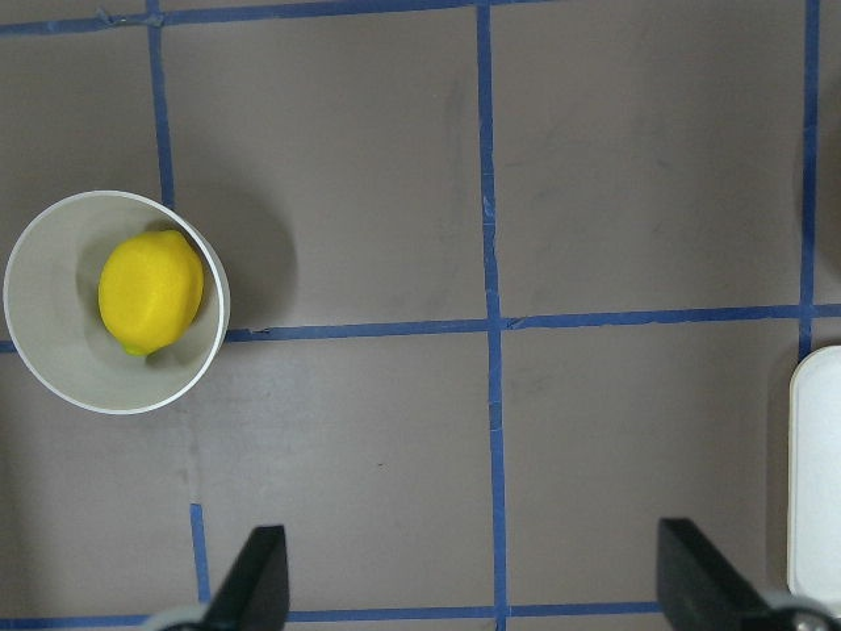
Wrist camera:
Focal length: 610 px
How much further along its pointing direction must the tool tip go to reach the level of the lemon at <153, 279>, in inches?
10.7 in
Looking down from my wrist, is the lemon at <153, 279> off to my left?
yes
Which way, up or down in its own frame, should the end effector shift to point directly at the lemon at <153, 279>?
up
